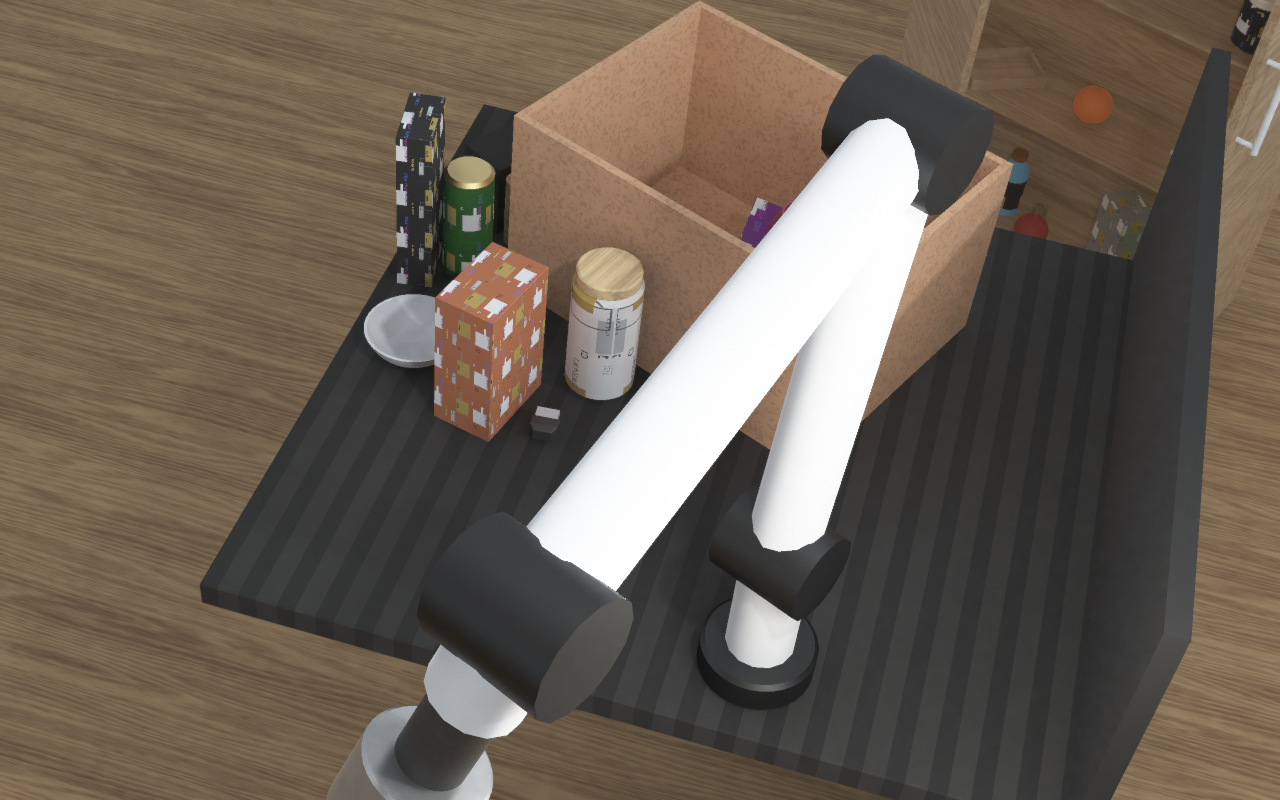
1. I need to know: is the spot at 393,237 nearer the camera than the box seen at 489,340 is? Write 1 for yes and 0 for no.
0
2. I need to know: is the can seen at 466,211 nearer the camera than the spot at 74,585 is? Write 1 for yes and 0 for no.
1
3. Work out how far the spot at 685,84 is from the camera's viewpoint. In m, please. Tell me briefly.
Depth: 1.99 metres.
